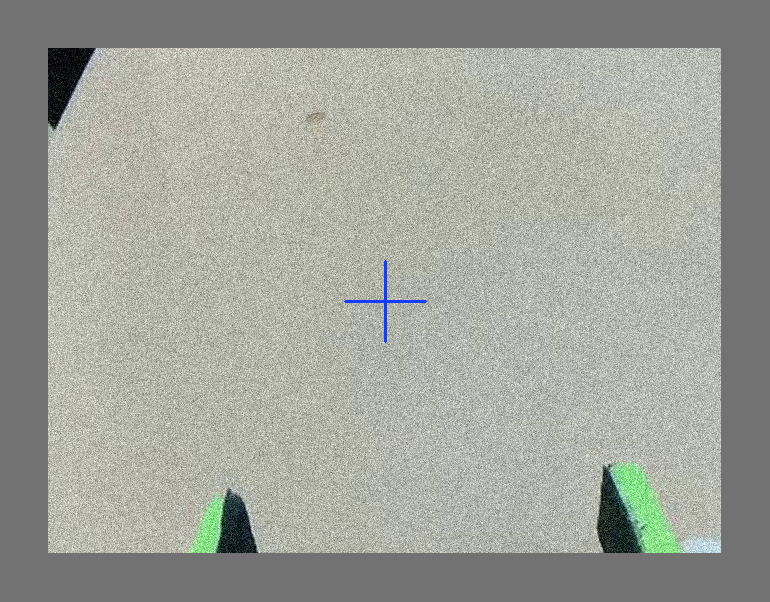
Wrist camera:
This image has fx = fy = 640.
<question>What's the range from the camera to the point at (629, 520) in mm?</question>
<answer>112</answer>
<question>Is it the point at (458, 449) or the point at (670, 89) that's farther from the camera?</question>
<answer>point at (670, 89)</answer>
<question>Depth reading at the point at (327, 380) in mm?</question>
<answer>407</answer>
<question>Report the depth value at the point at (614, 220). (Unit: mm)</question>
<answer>429</answer>
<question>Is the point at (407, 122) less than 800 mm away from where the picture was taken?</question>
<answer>Yes</answer>
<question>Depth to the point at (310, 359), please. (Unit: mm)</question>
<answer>413</answer>
